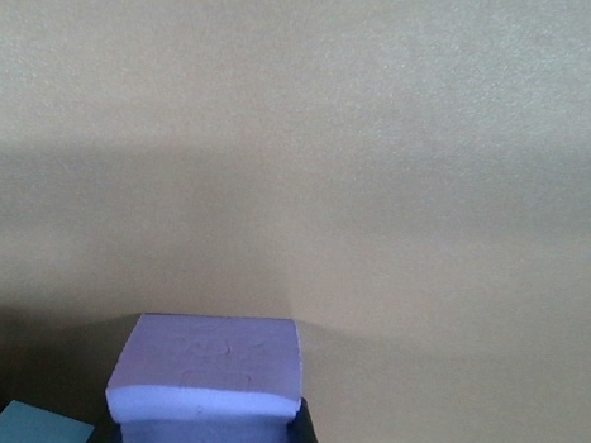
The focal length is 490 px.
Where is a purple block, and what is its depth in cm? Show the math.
Location: (187, 367)
Endpoints: (115, 368), (301, 364)
Span in pixels = sqrt((301 - 115)^2 + (368 - 364)^2) = 186 px
Physical span: about 5.7 cm
Depth = focal length * physical span / span in pixels = 490 * 5.7 / 186 = 15.0 cm
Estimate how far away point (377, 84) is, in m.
0.170
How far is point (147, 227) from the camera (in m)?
0.183
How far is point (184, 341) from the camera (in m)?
0.164
